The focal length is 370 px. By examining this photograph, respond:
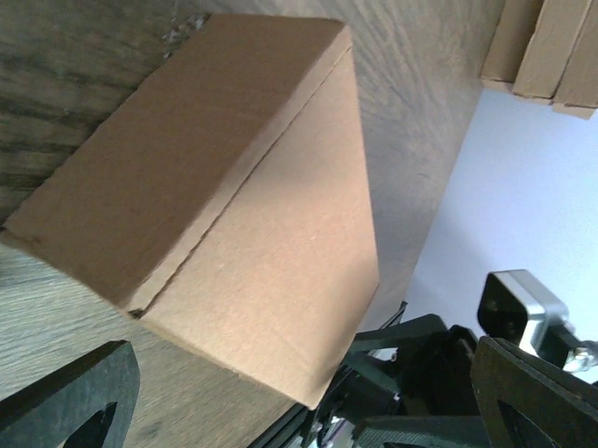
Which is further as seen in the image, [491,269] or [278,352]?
[491,269]

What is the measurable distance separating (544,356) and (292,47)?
0.670ft

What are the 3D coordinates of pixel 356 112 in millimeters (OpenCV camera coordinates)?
(17, -37, 118)

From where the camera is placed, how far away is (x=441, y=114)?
438mm

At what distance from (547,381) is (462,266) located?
0.681 metres

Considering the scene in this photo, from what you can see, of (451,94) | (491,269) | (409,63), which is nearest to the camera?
(409,63)

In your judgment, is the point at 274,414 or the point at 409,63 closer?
the point at 409,63

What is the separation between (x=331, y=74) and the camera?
9.7cm

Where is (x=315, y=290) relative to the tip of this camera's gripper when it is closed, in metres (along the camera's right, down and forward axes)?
(0.004, -0.010, 0.049)

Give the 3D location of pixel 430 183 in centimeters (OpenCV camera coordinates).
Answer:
(18.2, -6.3, 52.2)

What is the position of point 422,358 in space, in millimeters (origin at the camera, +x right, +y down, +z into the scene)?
(85, 93, 257)

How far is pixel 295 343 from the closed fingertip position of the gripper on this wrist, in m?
0.054

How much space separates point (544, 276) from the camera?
0.634m

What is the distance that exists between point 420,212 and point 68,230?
51.7cm

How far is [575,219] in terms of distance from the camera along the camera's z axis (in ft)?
1.987

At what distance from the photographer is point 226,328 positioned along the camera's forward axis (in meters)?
0.099

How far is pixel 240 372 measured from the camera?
11.9cm

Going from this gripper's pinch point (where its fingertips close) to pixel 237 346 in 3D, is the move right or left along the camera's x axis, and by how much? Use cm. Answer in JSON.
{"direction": "left", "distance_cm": 2.0}

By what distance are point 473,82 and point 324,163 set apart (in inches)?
20.52

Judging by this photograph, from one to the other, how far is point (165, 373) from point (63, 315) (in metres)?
0.069

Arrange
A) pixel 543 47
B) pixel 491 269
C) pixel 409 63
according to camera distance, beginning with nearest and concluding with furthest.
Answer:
1. pixel 409 63
2. pixel 543 47
3. pixel 491 269

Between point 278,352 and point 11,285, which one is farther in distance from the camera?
point 278,352

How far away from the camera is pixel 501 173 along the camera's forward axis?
65.0 centimetres

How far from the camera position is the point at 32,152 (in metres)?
0.091

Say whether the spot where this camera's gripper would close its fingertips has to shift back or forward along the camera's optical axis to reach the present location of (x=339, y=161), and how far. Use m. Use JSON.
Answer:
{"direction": "forward", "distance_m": 0.026}

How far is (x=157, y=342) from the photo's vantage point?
0.157 m

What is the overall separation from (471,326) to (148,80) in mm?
736
